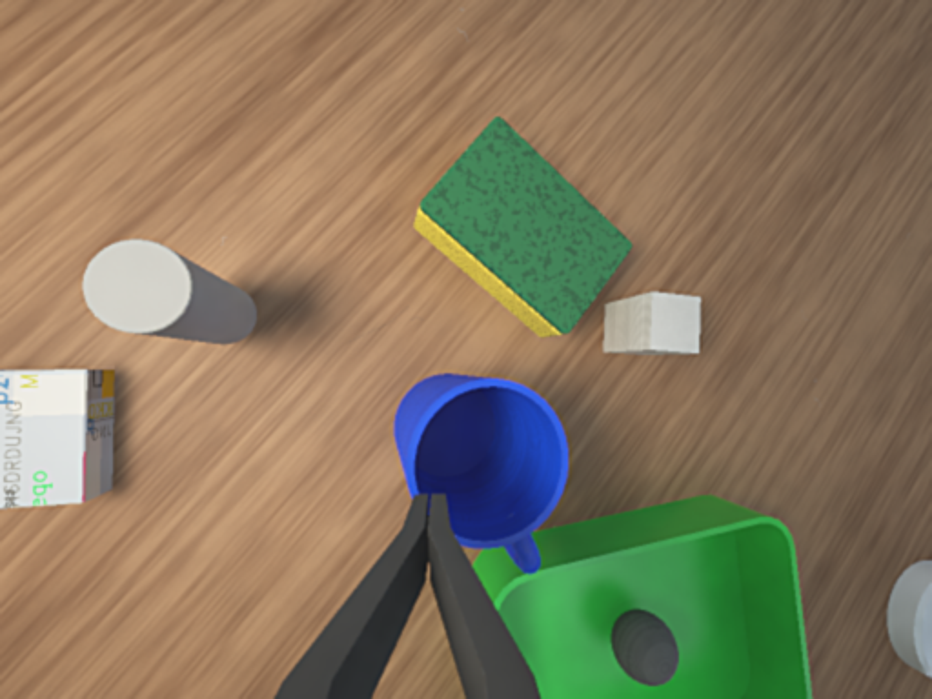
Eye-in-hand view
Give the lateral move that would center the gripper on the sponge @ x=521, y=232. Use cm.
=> 4.7 centimetres to the right
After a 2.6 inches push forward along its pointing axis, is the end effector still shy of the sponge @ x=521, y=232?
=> Yes
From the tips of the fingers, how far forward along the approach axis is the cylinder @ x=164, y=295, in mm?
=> ~33 millimetres
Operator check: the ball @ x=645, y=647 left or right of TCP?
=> Right
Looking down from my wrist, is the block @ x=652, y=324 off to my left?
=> No
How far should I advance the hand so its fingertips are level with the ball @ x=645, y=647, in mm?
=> ~65 millimetres
